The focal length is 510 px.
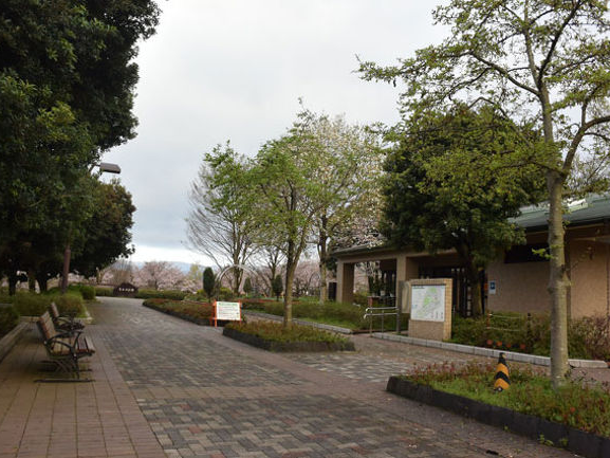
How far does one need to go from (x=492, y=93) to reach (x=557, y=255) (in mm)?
2825

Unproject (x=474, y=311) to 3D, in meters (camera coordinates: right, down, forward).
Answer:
(6.09, 2.97, 18.26)

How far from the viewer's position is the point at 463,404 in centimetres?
678

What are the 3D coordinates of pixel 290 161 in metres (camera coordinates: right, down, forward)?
(-0.41, -1.88, 14.06)

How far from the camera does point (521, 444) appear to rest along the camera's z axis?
5.62 metres

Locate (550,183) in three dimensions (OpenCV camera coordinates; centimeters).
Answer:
(356, -66, 736)

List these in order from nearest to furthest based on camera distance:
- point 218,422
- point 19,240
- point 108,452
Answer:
1. point 108,452
2. point 218,422
3. point 19,240

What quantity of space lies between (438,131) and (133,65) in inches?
282

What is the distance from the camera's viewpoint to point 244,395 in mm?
7495

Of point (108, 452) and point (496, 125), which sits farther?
point (496, 125)

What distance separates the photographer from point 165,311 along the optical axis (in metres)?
25.9

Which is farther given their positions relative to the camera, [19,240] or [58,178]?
[19,240]

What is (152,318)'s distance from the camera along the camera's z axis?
72.2ft

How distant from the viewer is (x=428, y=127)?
819cm

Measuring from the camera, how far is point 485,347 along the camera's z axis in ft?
48.0

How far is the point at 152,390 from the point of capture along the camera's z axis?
7.52 meters

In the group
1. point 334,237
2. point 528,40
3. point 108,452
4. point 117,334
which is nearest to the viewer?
point 108,452

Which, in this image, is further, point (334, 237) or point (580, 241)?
point (334, 237)

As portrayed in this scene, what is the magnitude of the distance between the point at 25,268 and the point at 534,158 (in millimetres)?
25159

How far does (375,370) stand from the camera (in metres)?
10.5

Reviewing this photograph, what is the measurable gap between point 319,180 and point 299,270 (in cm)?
4177

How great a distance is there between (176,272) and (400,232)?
61469mm

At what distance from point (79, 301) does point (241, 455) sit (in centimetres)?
1666
